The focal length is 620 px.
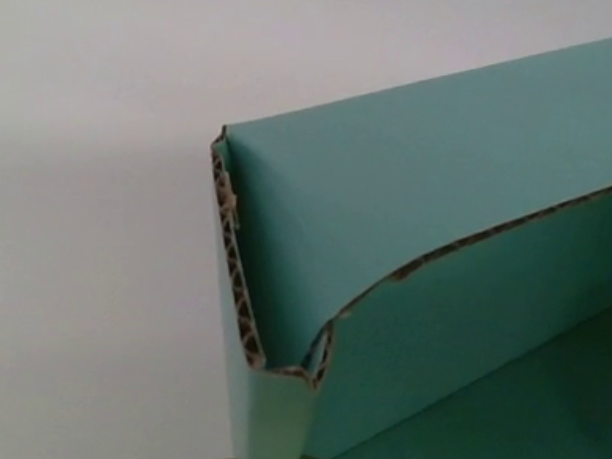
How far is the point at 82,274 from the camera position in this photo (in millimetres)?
257

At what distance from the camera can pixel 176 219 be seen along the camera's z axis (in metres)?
0.29

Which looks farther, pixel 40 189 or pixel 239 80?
pixel 239 80

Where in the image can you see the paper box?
(469, 192)

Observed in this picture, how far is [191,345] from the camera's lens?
0.26m

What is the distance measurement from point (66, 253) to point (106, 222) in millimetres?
25

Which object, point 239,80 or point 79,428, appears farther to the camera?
point 239,80

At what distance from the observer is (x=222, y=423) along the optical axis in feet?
0.79

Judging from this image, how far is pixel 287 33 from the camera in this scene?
0.40 meters

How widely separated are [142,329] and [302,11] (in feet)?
0.86

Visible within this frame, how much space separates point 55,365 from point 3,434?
0.03 meters

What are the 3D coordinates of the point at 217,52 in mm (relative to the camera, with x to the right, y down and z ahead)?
(-53, -105, 370)

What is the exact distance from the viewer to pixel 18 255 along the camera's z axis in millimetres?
252

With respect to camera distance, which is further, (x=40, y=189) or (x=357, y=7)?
(x=357, y=7)

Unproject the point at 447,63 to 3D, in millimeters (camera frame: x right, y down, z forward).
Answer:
(96, -113, 444)

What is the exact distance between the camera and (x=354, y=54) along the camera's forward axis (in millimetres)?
415

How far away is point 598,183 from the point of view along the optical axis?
91mm
